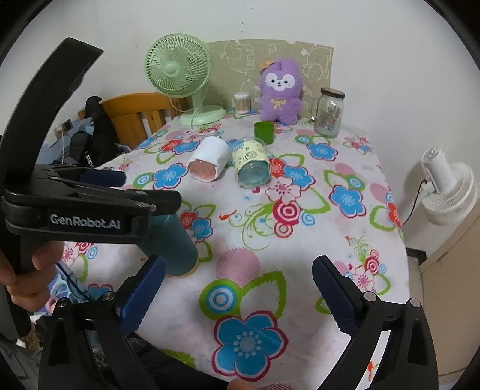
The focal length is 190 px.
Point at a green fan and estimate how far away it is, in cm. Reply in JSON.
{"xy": [177, 61], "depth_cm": 37.5}
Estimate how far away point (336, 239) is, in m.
0.255
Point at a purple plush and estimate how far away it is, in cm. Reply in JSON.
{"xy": [280, 82], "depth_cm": 46.4}
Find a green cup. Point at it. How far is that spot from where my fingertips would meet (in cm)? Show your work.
Where the fingertips would meet: pixel (240, 256), depth ≈ 12.9 cm
Green cup: pixel (264, 129), depth ≈ 42.0 cm
Forward = object depth - fingertip depth = 42.0 - 12.9 = 29.1 cm
Right of the fingertips ≈ 6.1 cm
Down from the fingertips ≈ -22.1 cm
Distance = √(forward² + right² + down²) = √(29.1² + 6.1² + (-22.1)²) = 37.0 cm
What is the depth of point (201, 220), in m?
0.297
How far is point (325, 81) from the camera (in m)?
0.468
